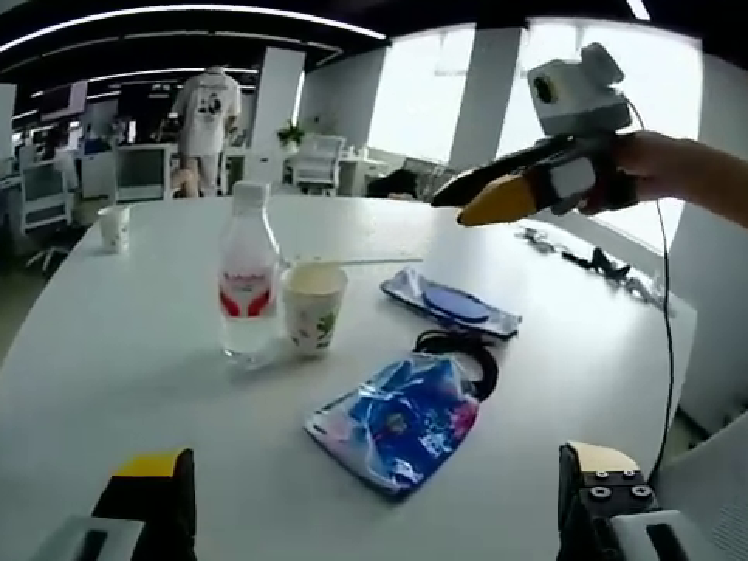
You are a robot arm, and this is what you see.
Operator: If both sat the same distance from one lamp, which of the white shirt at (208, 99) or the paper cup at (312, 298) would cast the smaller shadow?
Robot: the paper cup
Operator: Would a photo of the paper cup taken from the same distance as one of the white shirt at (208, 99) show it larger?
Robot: no
